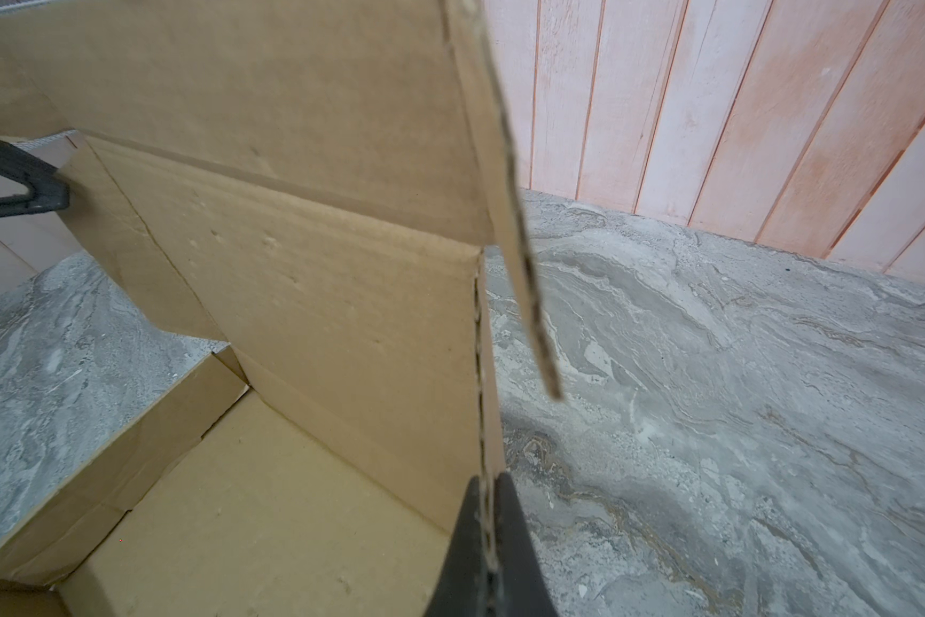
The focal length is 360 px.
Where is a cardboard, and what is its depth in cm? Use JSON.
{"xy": [176, 424], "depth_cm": 27.9}
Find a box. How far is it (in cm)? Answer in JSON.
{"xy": [290, 168], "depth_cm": 9.0}
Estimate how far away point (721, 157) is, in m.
0.382
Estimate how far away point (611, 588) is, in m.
0.221
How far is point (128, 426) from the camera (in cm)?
25.5
